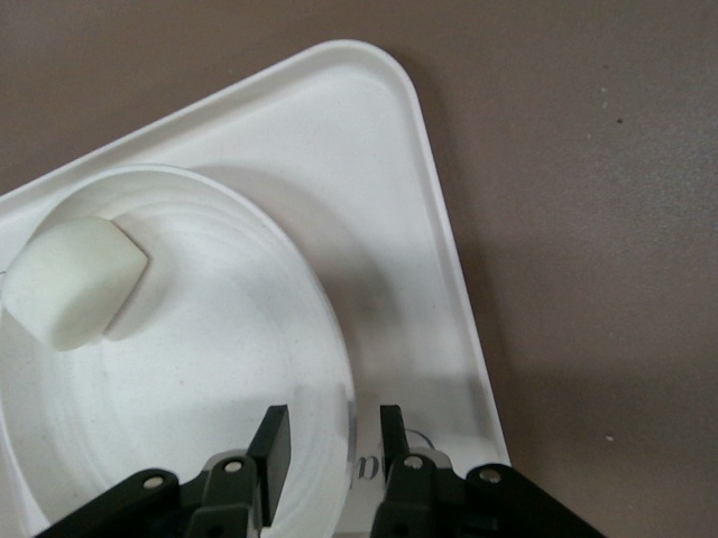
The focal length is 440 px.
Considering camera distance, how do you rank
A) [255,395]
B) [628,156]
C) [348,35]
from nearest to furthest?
[628,156] < [348,35] < [255,395]

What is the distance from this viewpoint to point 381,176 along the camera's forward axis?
0.553 feet

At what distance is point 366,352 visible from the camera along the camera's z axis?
0.178 metres

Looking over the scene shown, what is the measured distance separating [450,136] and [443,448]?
0.121 metres

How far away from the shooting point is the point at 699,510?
0.146 metres

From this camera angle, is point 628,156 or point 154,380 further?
point 154,380

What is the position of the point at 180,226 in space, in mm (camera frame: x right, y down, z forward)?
(-84, -20, 201)

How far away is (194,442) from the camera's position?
21.3 centimetres

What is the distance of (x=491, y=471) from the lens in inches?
4.25

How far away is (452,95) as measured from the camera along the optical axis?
0.537 ft

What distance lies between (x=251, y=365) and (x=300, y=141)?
0.332ft

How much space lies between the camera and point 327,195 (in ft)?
0.582

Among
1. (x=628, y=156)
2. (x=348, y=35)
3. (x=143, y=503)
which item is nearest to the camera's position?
(x=143, y=503)

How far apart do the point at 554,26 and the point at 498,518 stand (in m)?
0.156

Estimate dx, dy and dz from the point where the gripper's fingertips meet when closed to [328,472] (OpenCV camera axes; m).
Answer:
(-0.003, 0.024, 0.016)

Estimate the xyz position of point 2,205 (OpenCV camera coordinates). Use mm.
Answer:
(-199, -36, 239)

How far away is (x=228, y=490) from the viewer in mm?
105

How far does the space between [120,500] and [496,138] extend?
159 millimetres

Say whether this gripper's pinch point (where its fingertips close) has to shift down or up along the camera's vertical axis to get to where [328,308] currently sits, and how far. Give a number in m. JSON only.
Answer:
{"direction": "up", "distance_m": 0.044}

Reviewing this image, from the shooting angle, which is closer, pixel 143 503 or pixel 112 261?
pixel 143 503

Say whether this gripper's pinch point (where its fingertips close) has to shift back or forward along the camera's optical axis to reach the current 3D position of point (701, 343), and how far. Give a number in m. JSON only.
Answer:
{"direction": "back", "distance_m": 0.021}

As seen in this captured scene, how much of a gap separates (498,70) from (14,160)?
266 mm

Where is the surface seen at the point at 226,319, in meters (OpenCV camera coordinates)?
(-0.063, 0.023, 0.200)

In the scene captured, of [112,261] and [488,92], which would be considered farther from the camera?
[112,261]

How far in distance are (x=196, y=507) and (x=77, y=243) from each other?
134 millimetres

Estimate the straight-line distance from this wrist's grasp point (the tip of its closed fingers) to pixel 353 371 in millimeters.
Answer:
26

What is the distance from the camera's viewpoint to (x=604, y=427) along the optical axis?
154 mm
